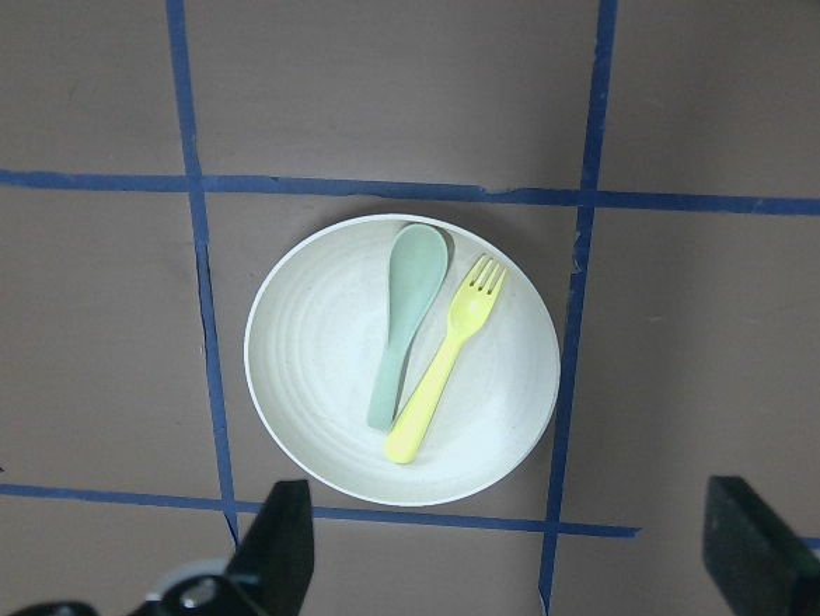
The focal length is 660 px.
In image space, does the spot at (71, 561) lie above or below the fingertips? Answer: The spot at (71, 561) appears below the fingertips in the 2D image.
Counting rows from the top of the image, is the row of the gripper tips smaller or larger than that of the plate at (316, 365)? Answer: The row number is larger for the gripper tips.
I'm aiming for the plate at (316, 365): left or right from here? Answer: I'd say left.
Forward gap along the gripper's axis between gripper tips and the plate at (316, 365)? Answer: It's 27.0 centimeters.
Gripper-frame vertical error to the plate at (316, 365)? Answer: The gripper should go 3.8 centimeters down.
